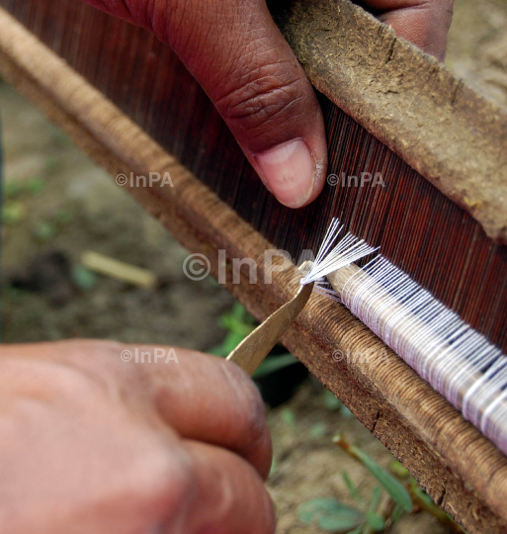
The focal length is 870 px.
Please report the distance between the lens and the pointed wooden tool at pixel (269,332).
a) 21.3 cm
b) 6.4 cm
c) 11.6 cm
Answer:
a
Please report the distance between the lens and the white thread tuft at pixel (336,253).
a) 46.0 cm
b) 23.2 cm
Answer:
b
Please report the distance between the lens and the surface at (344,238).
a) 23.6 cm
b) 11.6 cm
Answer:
a
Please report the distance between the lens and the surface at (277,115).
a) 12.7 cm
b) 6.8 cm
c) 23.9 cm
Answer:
c
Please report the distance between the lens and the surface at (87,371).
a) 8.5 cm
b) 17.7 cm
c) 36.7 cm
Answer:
b
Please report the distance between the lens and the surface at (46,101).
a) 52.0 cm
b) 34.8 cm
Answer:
b
